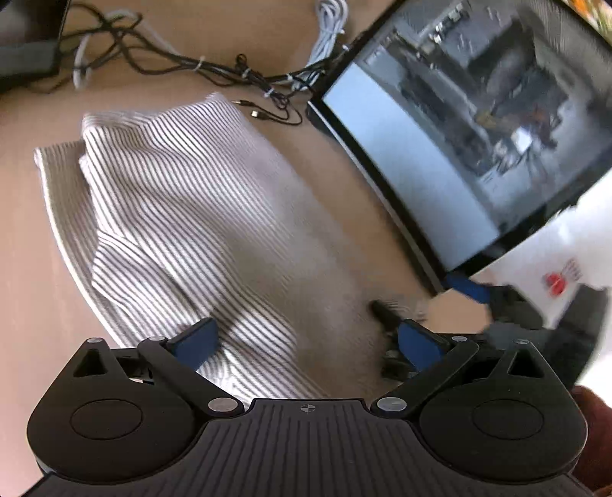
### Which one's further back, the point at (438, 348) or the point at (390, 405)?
The point at (438, 348)

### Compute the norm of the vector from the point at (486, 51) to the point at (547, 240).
319 mm

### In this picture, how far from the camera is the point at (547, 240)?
353 mm

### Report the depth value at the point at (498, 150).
243 mm

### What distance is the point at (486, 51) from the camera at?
222 mm

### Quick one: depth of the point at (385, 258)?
321 mm

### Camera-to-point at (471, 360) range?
77 mm

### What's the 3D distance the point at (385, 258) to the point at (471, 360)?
249 mm

